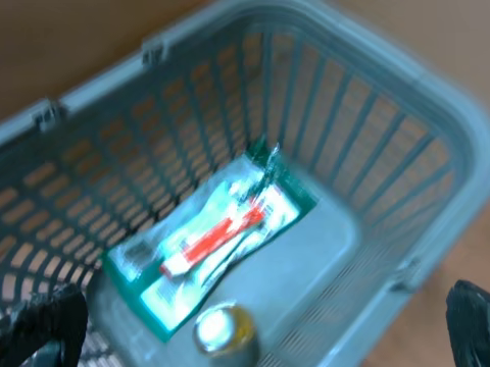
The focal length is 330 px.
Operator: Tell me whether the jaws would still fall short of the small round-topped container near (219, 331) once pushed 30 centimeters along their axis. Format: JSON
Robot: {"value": false}
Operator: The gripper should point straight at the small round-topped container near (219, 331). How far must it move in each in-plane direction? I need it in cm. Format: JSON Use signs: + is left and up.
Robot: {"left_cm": 4.6, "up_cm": -16.4}
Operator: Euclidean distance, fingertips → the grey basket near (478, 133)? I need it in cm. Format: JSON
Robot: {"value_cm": 24.0}
